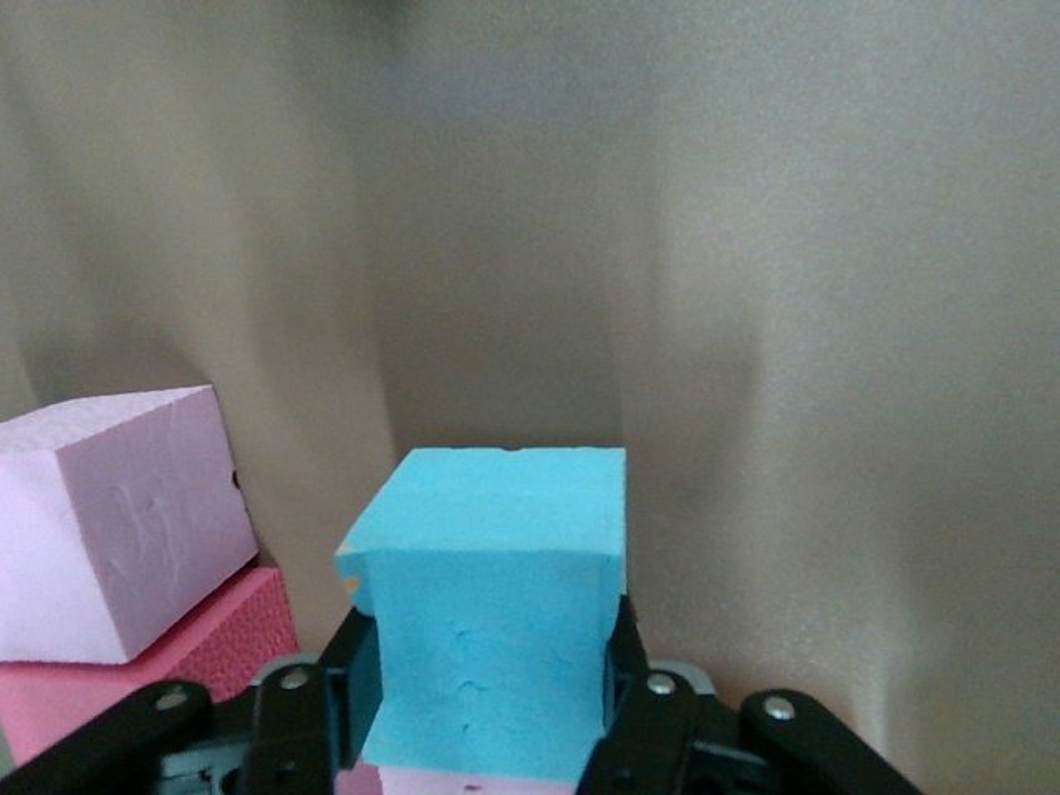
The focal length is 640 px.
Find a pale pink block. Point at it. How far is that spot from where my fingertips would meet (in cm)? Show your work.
Where the fingertips would meet: pixel (495, 647), depth ≈ 16.4 cm
Pale pink block: pixel (123, 512), depth ≈ 17.3 cm
Forward = object depth - fingertip depth = 17.3 - 16.4 = 0.9 cm
Right of the fingertips ≈ -10.2 cm
Down from the fingertips ≈ -3.3 cm
Straight-line distance = sqrt(forward^2 + right^2 + down^2) = sqrt(0.9^2 + (-10.2)^2 + (-3.3)^2) = 10.8 cm
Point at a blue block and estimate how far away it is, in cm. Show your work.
Pixel: (484, 558)
Edge pixels: (375, 615), (615, 615)
Size in the image = 615 - 375 = 240 px
Physical size ≈ 5.0 cm
Depth = focal length * physical size / size in the image = 640 * 5.0 / 240 = 13.3 cm
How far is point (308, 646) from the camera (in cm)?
23.2
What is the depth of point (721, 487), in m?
0.182
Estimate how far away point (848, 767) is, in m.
0.092
